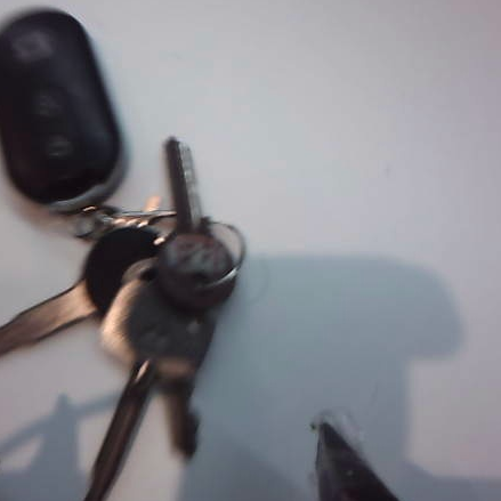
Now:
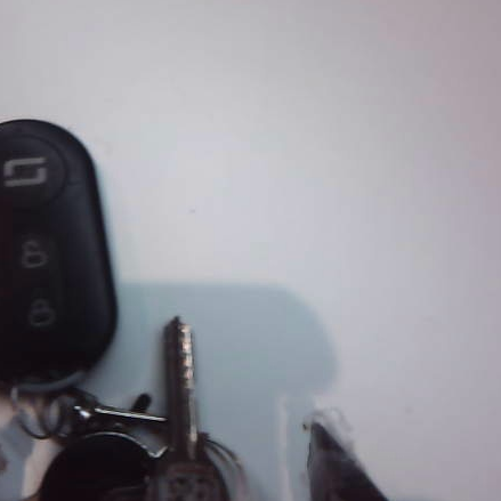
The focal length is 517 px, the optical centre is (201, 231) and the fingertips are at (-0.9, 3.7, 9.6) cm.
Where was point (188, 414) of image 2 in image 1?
[188, 201]
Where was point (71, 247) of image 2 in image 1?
[73, 94]
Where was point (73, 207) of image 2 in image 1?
[71, 64]
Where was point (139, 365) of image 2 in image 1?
[149, 182]
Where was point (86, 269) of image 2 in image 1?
[88, 109]
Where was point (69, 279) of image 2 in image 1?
[75, 117]
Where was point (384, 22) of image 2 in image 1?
out of view
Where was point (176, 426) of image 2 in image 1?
[180, 211]
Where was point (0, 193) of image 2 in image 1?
[13, 65]
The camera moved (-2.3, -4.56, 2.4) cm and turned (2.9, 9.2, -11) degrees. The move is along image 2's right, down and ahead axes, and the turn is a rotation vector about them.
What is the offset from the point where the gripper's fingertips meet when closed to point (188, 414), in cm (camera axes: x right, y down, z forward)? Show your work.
Match in image 1: (188, 201)
Lens distortion: small
Corrected for the turn = (188, 201) rotated by (-2.9, -9.2, 11) degrees = (108, 217)
Parallax in y = 217 - 414 = -197 px
Pixels from centre = 217 - 231 = -14 px
Depth = (focal length × move down - pixels from centre × move ahead) / parallax = (517 × (-4.56) - (-14) × 2.4) / (-197) = (-2357.52 - (-33.6)) / (-197) = -2323.92 / (-197) = 11.8 cm
Right of the camera = (x - centre x) × depth / focal length = (188 - 201) × 11.8 / 517 = -0.3 cm
Down from the camera = (y - centre y) × depth / focal length = (414 - 231) × 11.8 / 517 = 4.2 cm
Offset = (right, down, depth) - fingertips = (-0.3, 4.2, 11.8) - (-0.9, 3.7, 9.6) = (0.6, 0.5, 2.2) cm
Between the fingers? no
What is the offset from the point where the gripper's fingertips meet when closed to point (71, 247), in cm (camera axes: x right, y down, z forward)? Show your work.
Match in image 1: (73, 94)
Lens distortion: small
Corrected for the turn = (73, 94) rotated by (-2.9, -9.2, 11) degrees = (11, 85)
Parallax in y = 85 - 247 = -162 px
Pixels from centre = 85 - 231 = -146 px
Depth = (focal length × move down - pixels from centre × move ahead) / parallax = (517 × (-4.56) - (-146) × 2.4) / (-162) = (-2357.52 - (-350.4)) / (-162) = -2007.12 / (-162) = 12.4 cm
Right of the camera = (x - centre x) × depth / focal length = (71 - 201) × 12.4 / 517 = -3.1 cm
Down from the camera = (y - centre y) × depth / focal length = (247 - 231) × 12.4 / 517 = 0.4 cm
Offset = (right, down, depth) - fingertips = (-3.1, 0.4, 12.4) - (-0.9, 3.7, 9.6) = (-2.2, -3.3, 2.8) cm
Between the fingers? no
